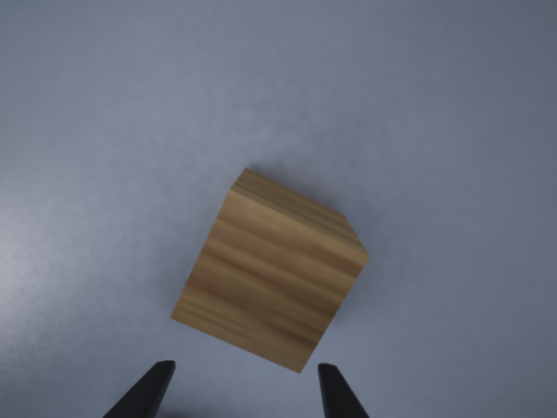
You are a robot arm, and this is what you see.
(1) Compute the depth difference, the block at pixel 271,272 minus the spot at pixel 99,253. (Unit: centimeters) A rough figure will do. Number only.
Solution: -4
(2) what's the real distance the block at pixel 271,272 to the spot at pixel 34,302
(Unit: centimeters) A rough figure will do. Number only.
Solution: 10
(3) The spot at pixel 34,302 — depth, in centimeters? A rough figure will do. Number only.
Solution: 13
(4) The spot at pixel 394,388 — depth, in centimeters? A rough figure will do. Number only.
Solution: 14
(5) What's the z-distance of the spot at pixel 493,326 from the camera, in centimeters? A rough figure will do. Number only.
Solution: 13
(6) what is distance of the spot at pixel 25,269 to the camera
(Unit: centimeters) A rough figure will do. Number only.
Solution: 13
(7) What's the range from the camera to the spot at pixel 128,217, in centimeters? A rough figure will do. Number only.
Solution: 13
